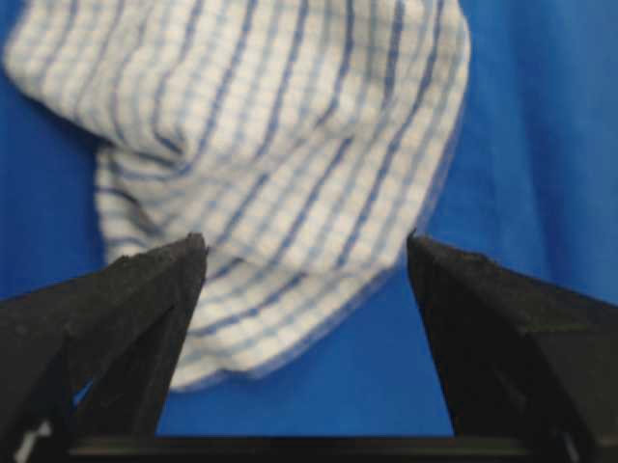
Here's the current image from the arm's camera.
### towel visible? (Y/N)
Y

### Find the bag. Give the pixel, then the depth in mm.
Not in this picture

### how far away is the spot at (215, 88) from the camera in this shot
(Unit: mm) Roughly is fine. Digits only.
317

